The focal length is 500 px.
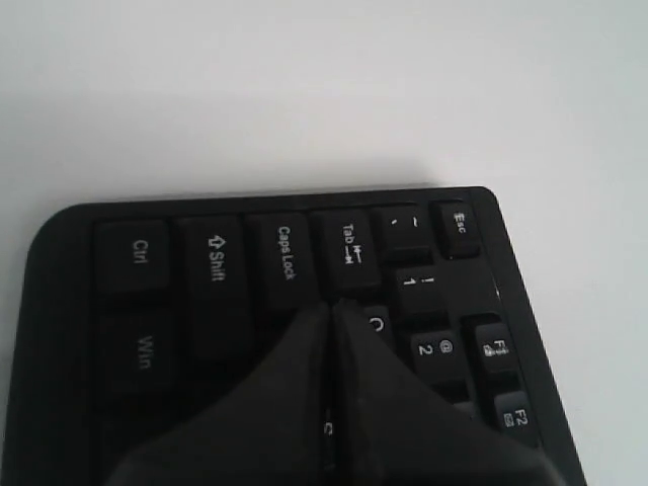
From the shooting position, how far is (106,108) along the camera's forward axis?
152 mm

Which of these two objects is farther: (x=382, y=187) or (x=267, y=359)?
(x=382, y=187)

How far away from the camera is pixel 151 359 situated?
0.117 meters

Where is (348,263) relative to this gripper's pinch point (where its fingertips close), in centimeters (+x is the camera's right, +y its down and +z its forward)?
(0.6, -2.2, 1.9)

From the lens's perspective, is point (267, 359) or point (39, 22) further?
point (39, 22)

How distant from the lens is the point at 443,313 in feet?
0.468

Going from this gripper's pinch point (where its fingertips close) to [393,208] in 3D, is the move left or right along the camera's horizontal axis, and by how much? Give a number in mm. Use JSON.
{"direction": "right", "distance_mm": 20}

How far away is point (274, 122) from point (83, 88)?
5.9 centimetres

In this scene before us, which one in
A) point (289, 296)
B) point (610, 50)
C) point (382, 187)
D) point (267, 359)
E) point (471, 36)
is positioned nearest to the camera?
point (267, 359)

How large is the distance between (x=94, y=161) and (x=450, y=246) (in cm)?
10.7

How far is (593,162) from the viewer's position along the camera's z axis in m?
0.214

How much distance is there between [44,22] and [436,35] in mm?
145

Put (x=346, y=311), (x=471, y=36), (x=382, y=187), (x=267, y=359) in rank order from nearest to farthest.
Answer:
(x=267, y=359) < (x=346, y=311) < (x=382, y=187) < (x=471, y=36)

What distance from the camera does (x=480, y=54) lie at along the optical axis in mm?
214

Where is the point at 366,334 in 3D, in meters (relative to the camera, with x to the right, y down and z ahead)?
(0.008, 0.022, 0.097)

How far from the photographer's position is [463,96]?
7.97 inches

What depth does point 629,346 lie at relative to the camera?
0.186 meters

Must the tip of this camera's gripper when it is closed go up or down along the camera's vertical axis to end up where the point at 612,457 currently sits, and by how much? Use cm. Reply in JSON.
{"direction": "down", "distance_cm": 4.4}

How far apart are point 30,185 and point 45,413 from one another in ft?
0.201

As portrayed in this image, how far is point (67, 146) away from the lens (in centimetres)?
14.4

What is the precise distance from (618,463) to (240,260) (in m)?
0.144

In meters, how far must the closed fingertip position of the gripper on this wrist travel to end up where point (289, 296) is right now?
0.021

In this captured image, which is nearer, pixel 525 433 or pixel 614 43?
pixel 525 433

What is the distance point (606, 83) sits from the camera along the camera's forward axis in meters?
0.235

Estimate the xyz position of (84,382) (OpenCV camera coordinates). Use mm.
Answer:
(-54, 36, 114)

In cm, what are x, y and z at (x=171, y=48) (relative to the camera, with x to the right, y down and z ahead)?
(-5.0, -5.8, 16.6)

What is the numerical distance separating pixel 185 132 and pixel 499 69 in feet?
0.449
